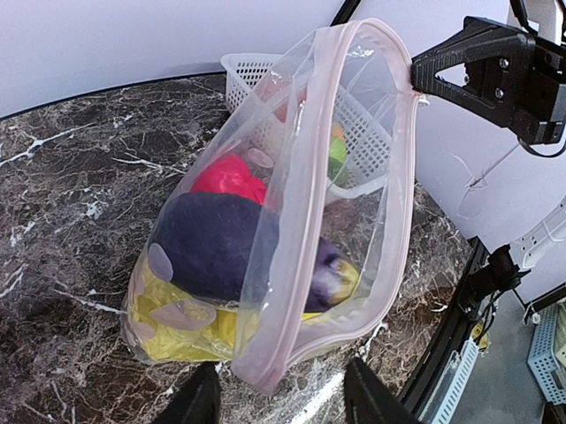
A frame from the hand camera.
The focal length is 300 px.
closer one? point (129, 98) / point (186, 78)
point (129, 98)

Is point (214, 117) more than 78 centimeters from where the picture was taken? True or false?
false

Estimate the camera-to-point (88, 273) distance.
approx. 30.2 centimeters

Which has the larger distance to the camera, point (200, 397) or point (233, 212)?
point (233, 212)

